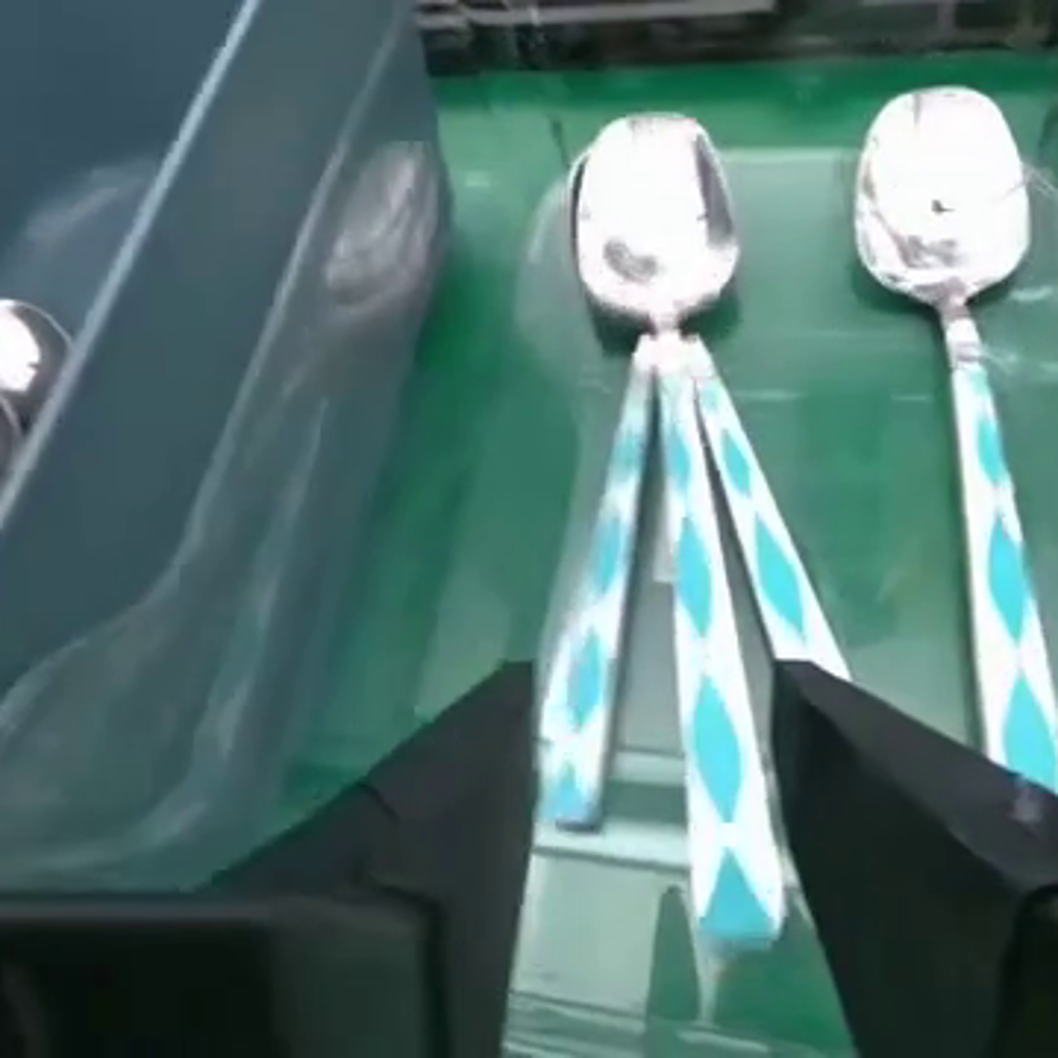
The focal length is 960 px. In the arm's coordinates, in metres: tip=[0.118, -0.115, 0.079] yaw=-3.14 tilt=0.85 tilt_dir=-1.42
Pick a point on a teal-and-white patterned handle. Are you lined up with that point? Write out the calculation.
Teal-and-white patterned handle: at (736, 862)
Going straight down, the gripper lands at: (689, 831)
Error right in the image ≈ 0.009 m
Error up in the image ≈ -0.006 m
Image right, in the arm's axes = (cos(yaw), sin(yaw)) = (cos(-3.14), sin(-3.14)) = (-1.000, -0.002)
Image up, in the arm's axes = (-sin(yaw), cos(yaw)) = (0.002, -1.000)
Move = error right × image right + error up × image up = 0.009 × (-1.000, -0.002) + (-0.006) × (0.002, -1.000) = (-0.009, 0.006) m
Target = tip + move = (0.118, -0.115) + (-0.009, 0.006) = (0.109, -0.109) m
Length of the move = √((-0.009)² + 0.006²) = 0.011 m
Lined up (within 0.02 m)? 0.011 < 0.02, so yes
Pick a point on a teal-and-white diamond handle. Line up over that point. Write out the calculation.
Teal-and-white diamond handle: at (1021, 724)
Going straight down, the gripper lands at: (689, 831)
Error right in the image ≈ 0.063 m
Error up in the image ≈ 0.017 m
Image right, in the arm's axes = (cos(yaw), sin(yaw)) = (cos(-3.14), sin(-3.14)) = (-1.000, -0.002)
Image up, in the arm's axes = (-sin(yaw), cos(yaw)) = (0.002, -1.000)
Move = error right × image right + error up × image up = 0.063 × (-1.000, -0.002) + 0.017 × (0.002, -1.000) = (-0.063, -0.017) m
Target = tip + move = (0.118, -0.115) + (-0.063, -0.017) = (0.055, -0.132) m
Length of the move = √((-0.063)² + (-0.017)²) = 0.065 m
Lined up to begin with (within 0.02 m)? 0.065 ≥ 0.02, so no
